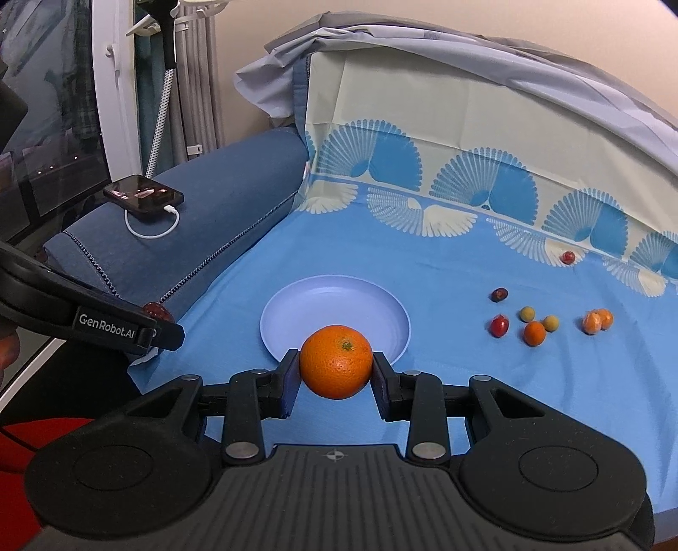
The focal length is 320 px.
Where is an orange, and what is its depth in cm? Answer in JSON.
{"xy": [335, 358], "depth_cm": 12.7}
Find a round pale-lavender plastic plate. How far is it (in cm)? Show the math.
Pixel: (314, 303)
Edge pixels: (261, 317), (410, 320)
Span in pixels = sqrt((410 - 261)^2 + (320 - 317)^2) = 149 px
Actual span ≈ 20.0 cm
Distance = focal length * actual span / span in pixels = 320 * 20.0 / 149 = 43.0 cm
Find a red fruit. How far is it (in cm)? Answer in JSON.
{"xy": [500, 324], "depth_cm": 41.4}
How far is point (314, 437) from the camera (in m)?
0.307
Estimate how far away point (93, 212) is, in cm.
37.6
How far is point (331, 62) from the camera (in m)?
0.662
